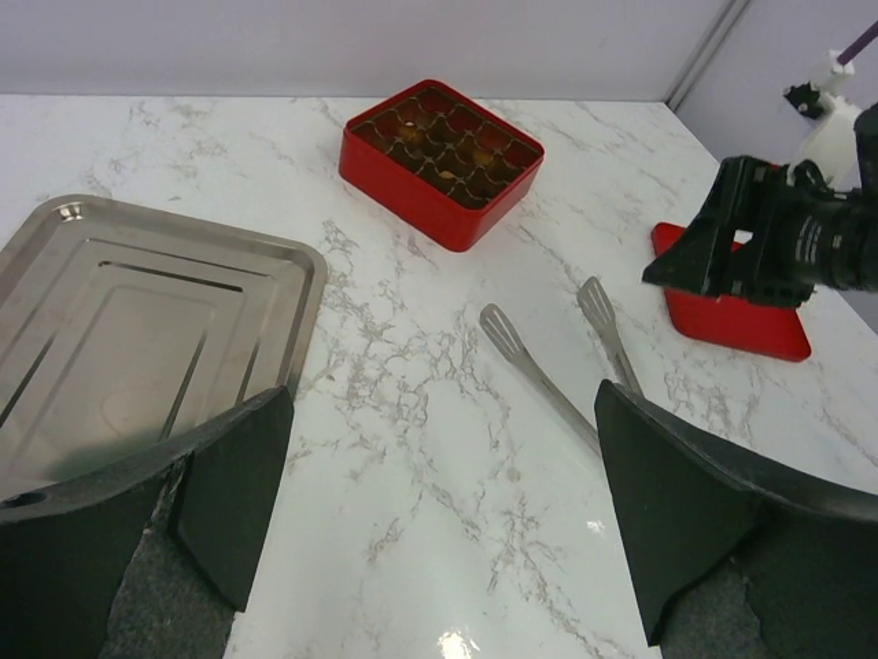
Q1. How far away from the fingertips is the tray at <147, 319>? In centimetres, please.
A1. 39.2 centimetres

